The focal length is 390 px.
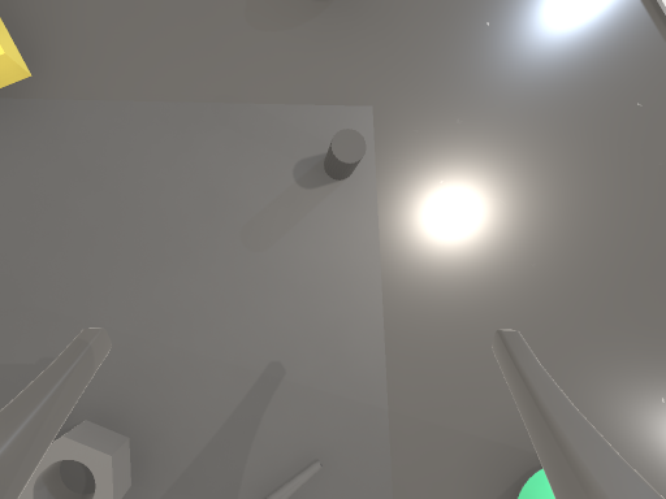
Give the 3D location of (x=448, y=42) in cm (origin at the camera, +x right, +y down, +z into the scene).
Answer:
(6.8, -12.3, 23.1)

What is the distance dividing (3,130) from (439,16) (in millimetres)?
243

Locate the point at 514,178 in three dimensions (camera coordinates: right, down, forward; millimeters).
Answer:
(107, -42, 229)

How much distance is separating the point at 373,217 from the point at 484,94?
0.10m

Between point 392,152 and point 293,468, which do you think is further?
point 392,152

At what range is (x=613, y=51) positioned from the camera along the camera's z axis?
246mm

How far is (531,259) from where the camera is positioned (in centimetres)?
22.7

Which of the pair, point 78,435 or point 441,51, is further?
point 441,51

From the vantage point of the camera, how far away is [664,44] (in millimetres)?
252

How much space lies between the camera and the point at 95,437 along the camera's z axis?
0.18 meters

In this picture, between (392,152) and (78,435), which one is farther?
(392,152)

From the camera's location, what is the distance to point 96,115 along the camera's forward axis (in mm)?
200

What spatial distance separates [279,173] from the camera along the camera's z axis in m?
0.21

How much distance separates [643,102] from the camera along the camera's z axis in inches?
9.69

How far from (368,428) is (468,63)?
0.22 metres

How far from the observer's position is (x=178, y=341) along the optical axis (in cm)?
19.6

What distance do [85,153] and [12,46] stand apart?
0.203ft
